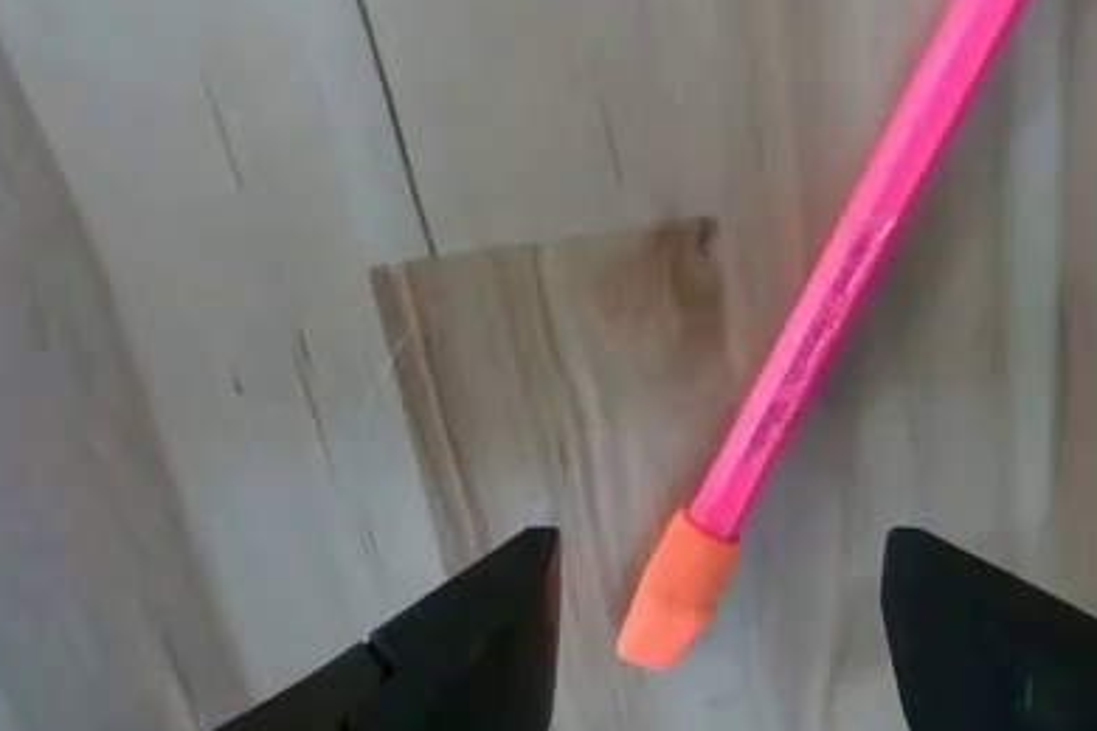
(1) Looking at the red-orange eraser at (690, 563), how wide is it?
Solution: 1.1 cm
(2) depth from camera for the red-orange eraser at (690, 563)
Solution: 13.3 cm
